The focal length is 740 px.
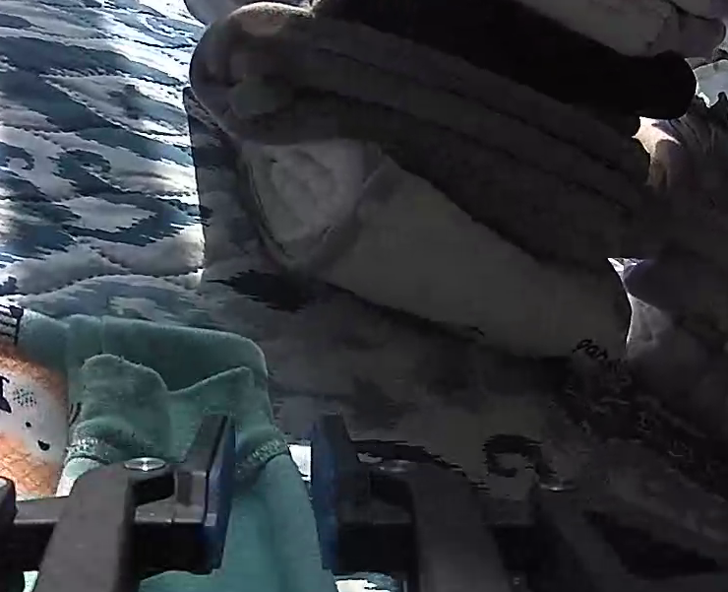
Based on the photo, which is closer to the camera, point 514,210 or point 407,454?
point 407,454

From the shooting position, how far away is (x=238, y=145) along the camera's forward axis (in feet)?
1.156

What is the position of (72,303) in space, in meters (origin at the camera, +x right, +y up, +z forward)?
(-0.098, -0.003, 0.233)

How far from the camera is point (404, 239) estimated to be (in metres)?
0.293

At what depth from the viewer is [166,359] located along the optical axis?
21.0 centimetres

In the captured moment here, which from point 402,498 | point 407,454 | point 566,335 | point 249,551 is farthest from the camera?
point 566,335

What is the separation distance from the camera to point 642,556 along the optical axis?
80 millimetres

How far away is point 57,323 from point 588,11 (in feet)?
0.903

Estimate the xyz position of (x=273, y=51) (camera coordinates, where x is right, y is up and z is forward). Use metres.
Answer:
(-0.034, 0.096, 0.276)

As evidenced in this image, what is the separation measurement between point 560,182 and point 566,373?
0.100 metres

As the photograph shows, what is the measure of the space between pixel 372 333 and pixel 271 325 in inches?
1.94

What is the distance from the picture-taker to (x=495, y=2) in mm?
313

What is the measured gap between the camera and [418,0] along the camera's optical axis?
29.7cm

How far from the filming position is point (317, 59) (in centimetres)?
28.2

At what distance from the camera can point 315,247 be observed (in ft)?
0.930

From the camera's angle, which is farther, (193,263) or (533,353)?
(533,353)

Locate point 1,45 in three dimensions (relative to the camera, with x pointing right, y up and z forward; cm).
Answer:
(-17.3, 12.1, 30.9)

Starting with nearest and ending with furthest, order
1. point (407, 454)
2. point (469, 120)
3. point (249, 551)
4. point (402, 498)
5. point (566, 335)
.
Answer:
point (402, 498) → point (249, 551) → point (407, 454) → point (469, 120) → point (566, 335)

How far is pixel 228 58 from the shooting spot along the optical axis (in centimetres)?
27.6

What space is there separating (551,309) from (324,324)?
4.47 inches

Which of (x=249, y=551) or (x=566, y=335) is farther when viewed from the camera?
(x=566, y=335)

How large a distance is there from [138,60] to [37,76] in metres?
0.070

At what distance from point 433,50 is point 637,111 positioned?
0.128m
